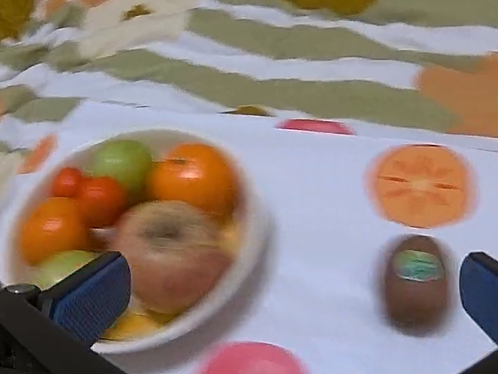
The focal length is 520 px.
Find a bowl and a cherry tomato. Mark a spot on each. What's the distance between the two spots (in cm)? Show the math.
Bowl: pixel (249, 216), depth ≈ 35.0 cm
Cherry tomato: pixel (103, 200), depth ≈ 33.5 cm
Difference across the image ≈ 10.0 cm
Depth difference = 35.0 - 33.5 = 1.5 cm
Distance = √(difference across the image² + depth difference²) = √(10.0² + 1.5²) = 10.1 cm
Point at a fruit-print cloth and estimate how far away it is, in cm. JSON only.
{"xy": [322, 272], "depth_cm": 34.7}
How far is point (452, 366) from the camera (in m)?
0.285
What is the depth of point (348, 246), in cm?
35.9
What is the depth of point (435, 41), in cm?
81.4
